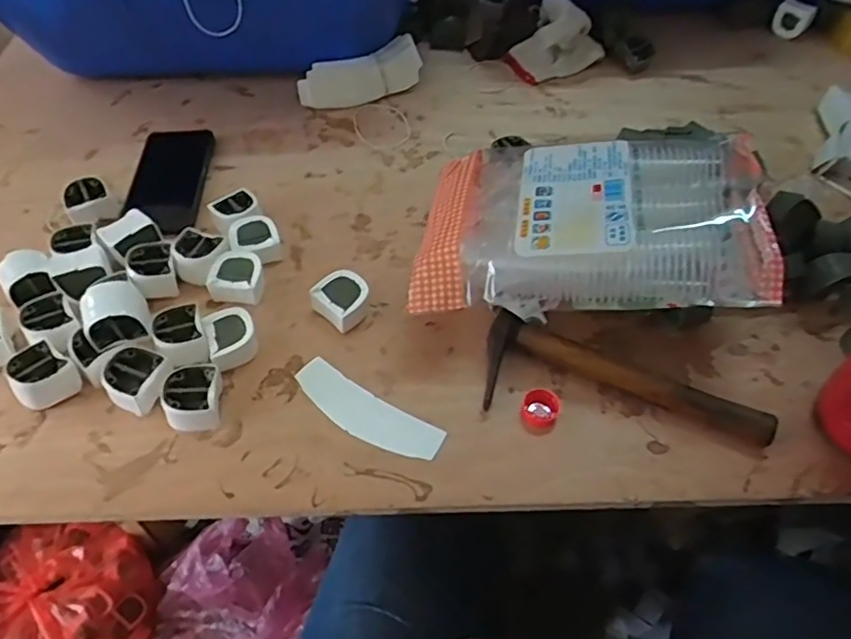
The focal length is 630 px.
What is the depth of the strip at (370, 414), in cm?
52.5
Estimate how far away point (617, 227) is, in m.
0.520
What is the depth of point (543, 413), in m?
0.508
